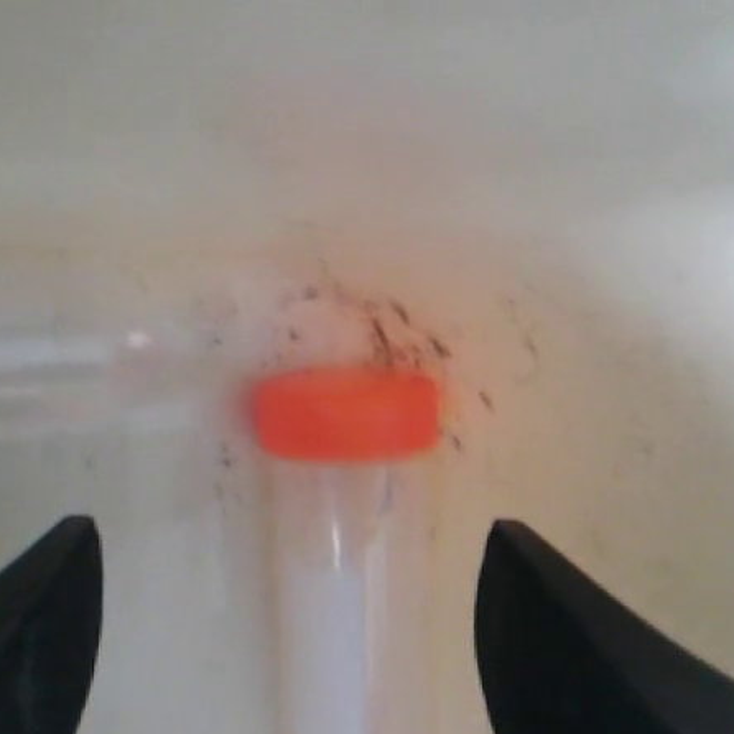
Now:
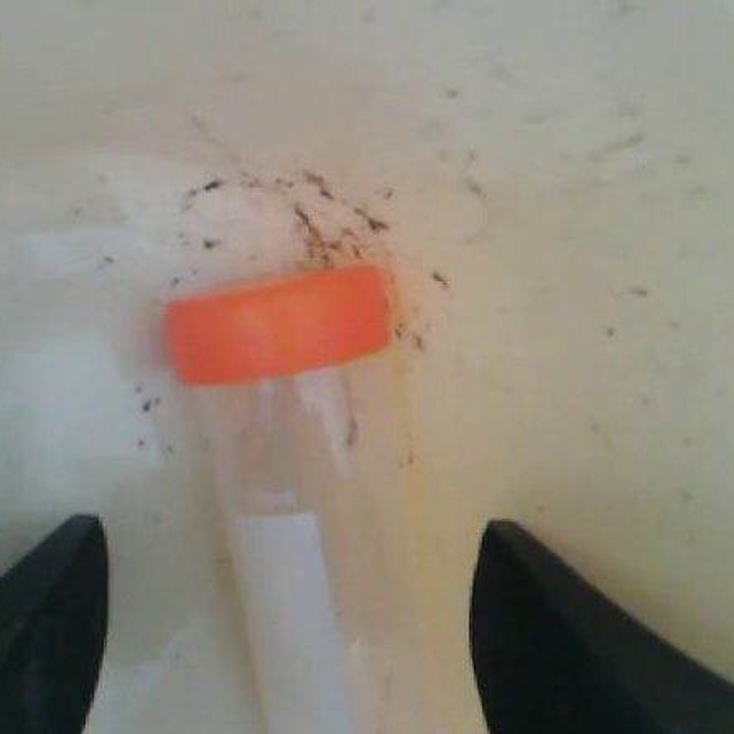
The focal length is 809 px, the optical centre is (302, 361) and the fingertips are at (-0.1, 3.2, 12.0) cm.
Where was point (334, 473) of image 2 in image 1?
[374, 544]
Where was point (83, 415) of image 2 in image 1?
[177, 462]
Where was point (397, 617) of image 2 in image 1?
[407, 662]
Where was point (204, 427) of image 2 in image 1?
[273, 489]
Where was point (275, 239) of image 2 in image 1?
[351, 343]
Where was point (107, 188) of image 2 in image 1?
[225, 287]
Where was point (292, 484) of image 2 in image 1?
[339, 548]
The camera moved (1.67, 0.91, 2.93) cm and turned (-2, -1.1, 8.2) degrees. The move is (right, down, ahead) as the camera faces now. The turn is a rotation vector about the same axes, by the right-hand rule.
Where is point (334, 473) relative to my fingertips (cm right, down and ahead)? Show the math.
Same point in image 1: (374, 544)
Lens distortion: small
Without the rotation = (374, 544) rotated by (2, 1.1, -8.2) degrees = (412, 502)
Shift in x = 412 - 334 = 78 px
Pixels from centre = 412 - 302 = 110 px
Depth = (focal length · move right - pixels from centre · move ahead) / shift = (809 · 1.67 - 110 · 2.93) / 78 = (1351.03 - 322.3) / 78 = 1028.73 / 78 = 13.2 cm
Right of the camera = (x - centre x) · depth / focal length = (334 - 302) · 13.2 / 809 = 0.5 cm
Down from the camera = (y - centre y) · depth / focal length = (473 - 361) · 13.2 / 809 = 1.8 cm
From the fingertips = (right, down, depth) - fingertips = (0.5, 1.8, 13.2) - (-0.1, 3.2, 12.0) = (0.6, -1.4, 1.2) cm
Between the fingers? no
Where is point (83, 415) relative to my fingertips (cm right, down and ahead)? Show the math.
Same point in image 1: (177, 462)
Lens distortion: small
Without the rotation = (177, 462) rotated by (2, 1.1, -8.2) degrees = (207, 449)
Shift in x = 207 - 83 = 124 px
Pixels from centre = 207 - 302 = -95 px
Depth = (focal length · move right - pixels from centre · move ahead) / shift = (809 · 1.67 - (-95) · 2.93) / 124 = (1351.03 - (-278.35)) / 124 = 1629.38 / 124 = 13.1 cm
Right of the camera = (x - centre x) · depth / focal length = (83 - 302) · 13.1 / 809 = -3.5 cm
Down from the camera = (y - centre y) · depth / focal length = (415 - 361) · 13.1 / 809 = 0.9 cm
From the fingertips = (right, down, depth) - fingertips = (-3.5, 0.9, 13.1) - (-0.1, 3.2, 12.0) = (-3.4, -2.3, 1.1) cm
Between the fingers? no
